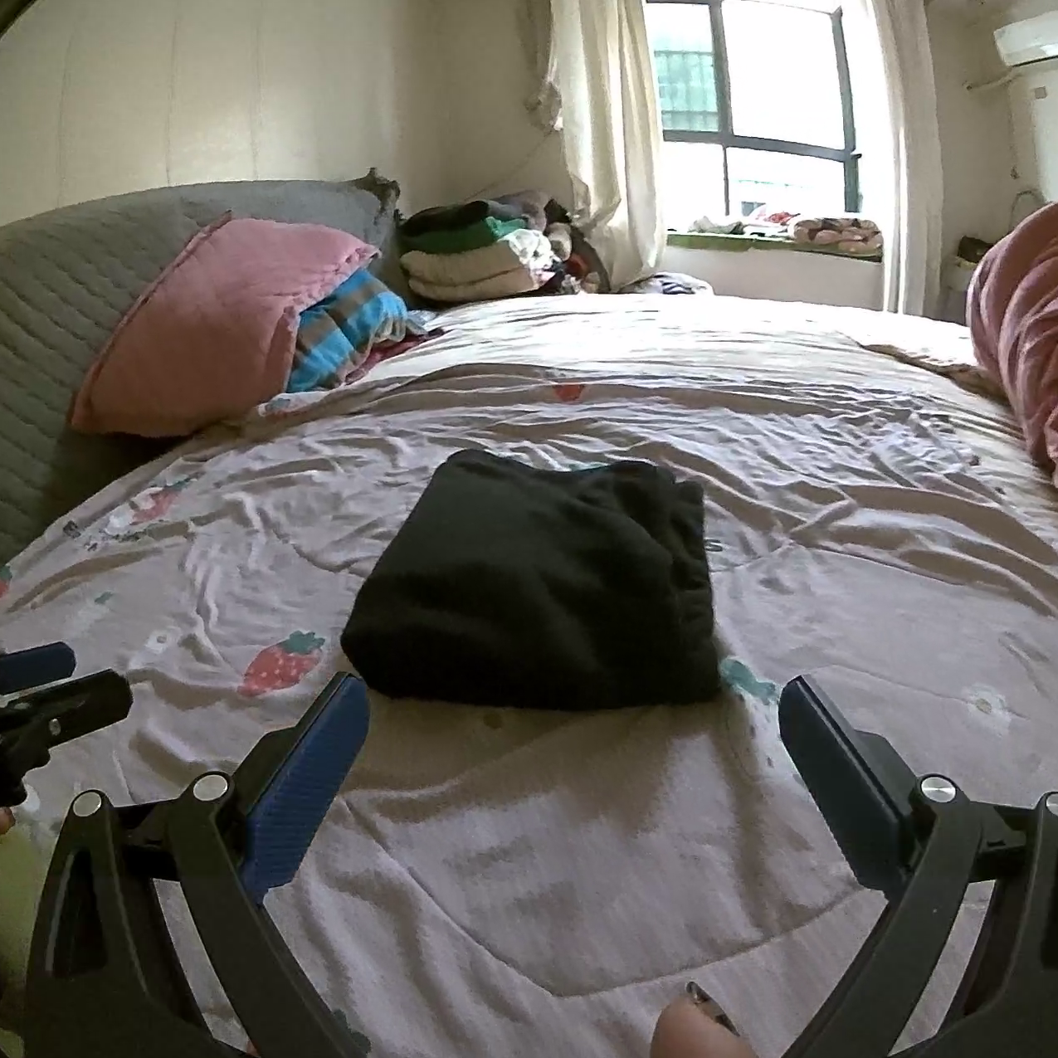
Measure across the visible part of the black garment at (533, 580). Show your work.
True size ≈ 19.2 cm
Edge pixels: (372, 570), (713, 593)
Size in pixels = √((713 - 372)² + (593 - 570)²) = 342 px
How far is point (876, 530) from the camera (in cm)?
35.5
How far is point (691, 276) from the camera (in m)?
2.45
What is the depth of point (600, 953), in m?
0.14
